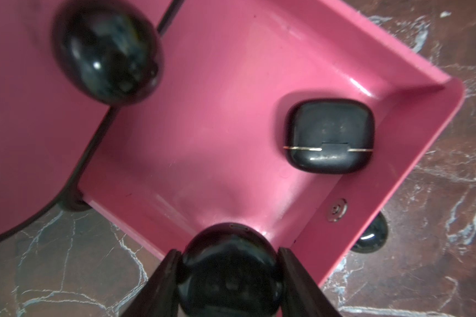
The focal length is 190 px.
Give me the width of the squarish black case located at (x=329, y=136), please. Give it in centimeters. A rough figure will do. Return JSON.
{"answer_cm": 5}

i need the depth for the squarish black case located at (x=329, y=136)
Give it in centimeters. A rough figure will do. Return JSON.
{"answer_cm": 11}

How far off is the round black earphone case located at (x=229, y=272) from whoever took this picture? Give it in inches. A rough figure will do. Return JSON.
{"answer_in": 3}

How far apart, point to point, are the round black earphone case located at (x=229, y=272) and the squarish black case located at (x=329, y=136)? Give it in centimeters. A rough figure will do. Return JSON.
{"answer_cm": 9}

